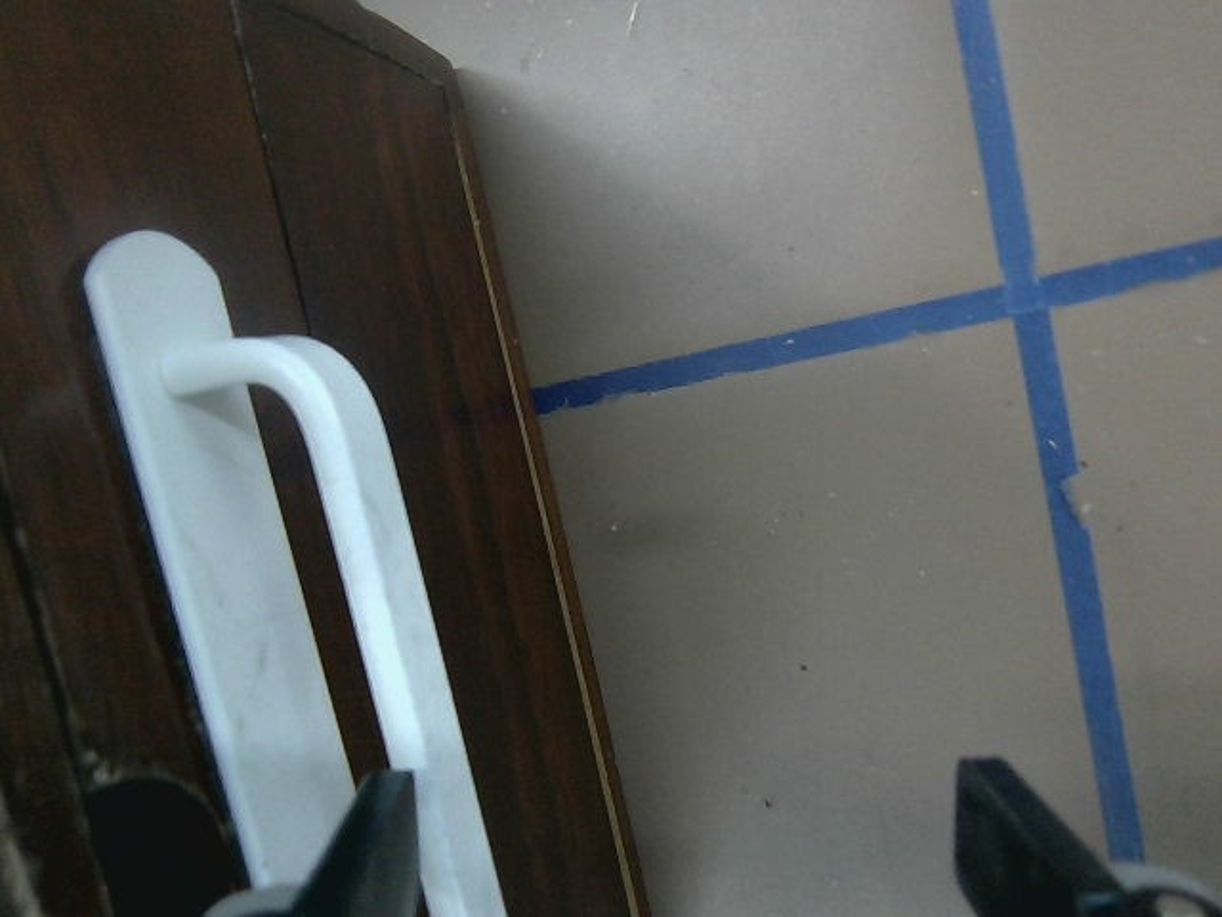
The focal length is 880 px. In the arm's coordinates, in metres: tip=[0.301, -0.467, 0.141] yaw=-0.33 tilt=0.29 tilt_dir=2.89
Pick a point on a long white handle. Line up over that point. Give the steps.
Long white handle: at (180, 367)
Going straight down, the gripper lands at: (775, 585)
Error right in the image ≈ -0.079 m
Error up in the image ≈ 0.077 m
Image right, in the arm's axes = (cos(yaw), sin(yaw)) = (cos(-0.33), sin(-0.33)) = (0.946, -0.324)
Image up, in the arm's axes = (-sin(yaw), cos(yaw)) = (0.324, 0.946)
Move = error right × image right + error up × image up = -0.079 × (0.946, -0.324) + 0.077 × (0.324, 0.946) = (-0.050, 0.098) m
New position = tip + move = (0.301, -0.467) + (-0.050, 0.098) = (0.251, -0.369) m
Distance to move = √((-0.050)² + 0.098²) = 0.110 m
Already lined up (within 0.02 m)? 0.110 ≥ 0.02, so no
